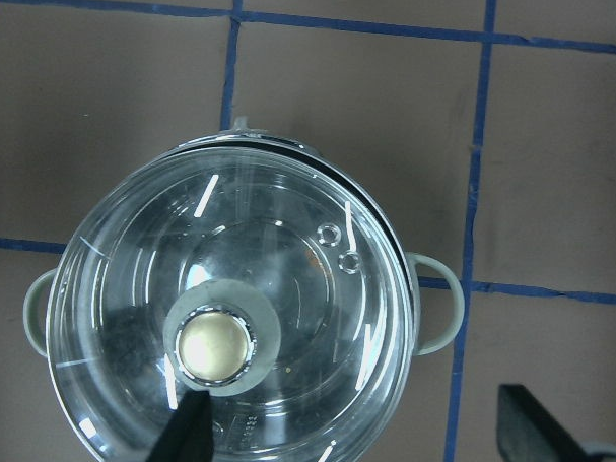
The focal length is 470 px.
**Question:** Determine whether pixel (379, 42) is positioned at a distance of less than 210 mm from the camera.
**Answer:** no

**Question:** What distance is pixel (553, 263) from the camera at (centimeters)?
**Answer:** 44.6 cm from the camera.

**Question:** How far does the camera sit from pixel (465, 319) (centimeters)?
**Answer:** I'd estimate 44.9 cm.

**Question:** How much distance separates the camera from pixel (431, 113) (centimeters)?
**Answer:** 44.8 cm from the camera.

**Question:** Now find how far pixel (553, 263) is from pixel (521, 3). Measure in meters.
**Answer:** Looks like 0.250 m.

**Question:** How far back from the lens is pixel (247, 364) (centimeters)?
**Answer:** 25.9 cm, roughly.

